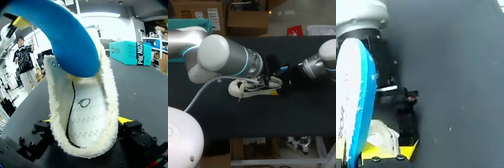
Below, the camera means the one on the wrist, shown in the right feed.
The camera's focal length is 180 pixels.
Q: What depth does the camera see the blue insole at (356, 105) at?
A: Its depth is about 87mm.
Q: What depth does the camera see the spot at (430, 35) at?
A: Its depth is about 344mm.
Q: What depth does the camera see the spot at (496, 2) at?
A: Its depth is about 348mm.
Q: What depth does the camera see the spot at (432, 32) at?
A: Its depth is about 346mm.
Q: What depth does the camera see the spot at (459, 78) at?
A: Its depth is about 291mm.
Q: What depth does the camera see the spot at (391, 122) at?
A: Its depth is about 263mm.
